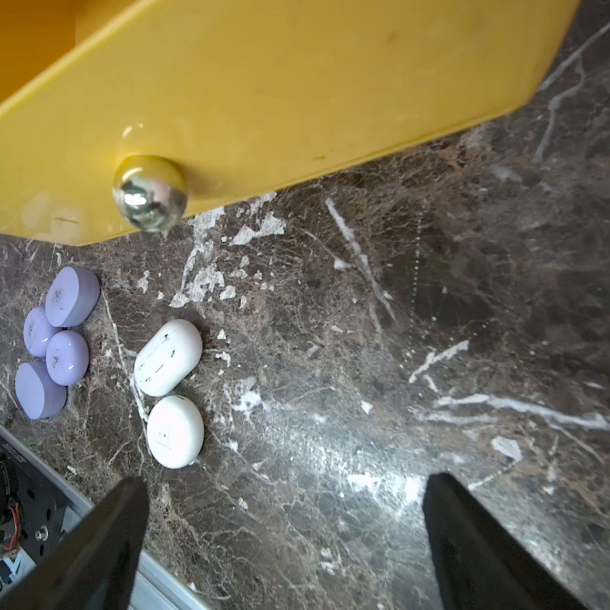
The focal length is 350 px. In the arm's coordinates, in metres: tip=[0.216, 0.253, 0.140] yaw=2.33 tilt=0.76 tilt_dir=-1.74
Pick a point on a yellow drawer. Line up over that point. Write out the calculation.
Yellow drawer: at (261, 81)
Spot straight below the gripper: (392, 414)
Offset right in the picture ≈ 0.010 m (measured in the arm's xy plane; from this camera angle, the point appears left of the landing spot)
Offset up in the picture ≈ 0.092 m
Picture right, in the arm's axes = (cos(yaw), sin(yaw)) = (cos(2.33), sin(2.33)) = (-0.688, 0.725)
Picture up, in the arm's axes = (-sin(yaw), cos(yaw)) = (-0.725, -0.688)
Move = offset right × picture right + offset up × picture up = 0.010 × (-0.688, 0.725) + 0.092 × (-0.725, -0.688) = (-0.074, -0.056) m
Goal = tip + move = (0.216, 0.253) + (-0.074, -0.056) = (0.142, 0.197) m
Length of the move = √((-0.074)² + (-0.056)²) = 0.093 m
Lined up to begin with (within 0.02 m)? 0.093 ≥ 0.02, so no
